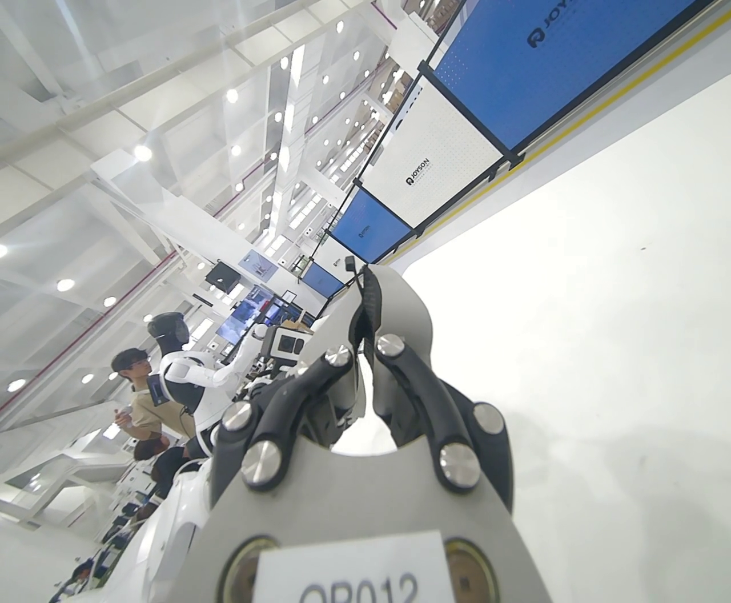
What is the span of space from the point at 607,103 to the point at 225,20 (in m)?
6.209

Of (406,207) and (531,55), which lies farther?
(406,207)

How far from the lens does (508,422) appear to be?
0.773 feet

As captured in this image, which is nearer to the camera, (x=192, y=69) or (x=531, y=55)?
(x=531, y=55)

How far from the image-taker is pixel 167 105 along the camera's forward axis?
425.6 centimetres

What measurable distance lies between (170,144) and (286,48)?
2.982 meters

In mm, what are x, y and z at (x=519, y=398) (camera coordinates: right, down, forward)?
(140, 102, 241)

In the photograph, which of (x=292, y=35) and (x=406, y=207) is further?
(x=292, y=35)

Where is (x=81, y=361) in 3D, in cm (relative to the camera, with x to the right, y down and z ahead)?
(-588.0, 146.2, 506.1)

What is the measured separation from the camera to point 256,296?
5.024m

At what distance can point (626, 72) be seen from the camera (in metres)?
1.585

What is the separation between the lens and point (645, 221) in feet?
0.804

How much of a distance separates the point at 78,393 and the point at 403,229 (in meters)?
7.184

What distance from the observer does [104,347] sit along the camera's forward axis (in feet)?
17.805

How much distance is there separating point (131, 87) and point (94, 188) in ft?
5.538

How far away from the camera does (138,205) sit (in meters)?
4.207

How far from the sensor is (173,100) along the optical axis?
14.104ft

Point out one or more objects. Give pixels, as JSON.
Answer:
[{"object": "zip tie", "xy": [351, 264]}]
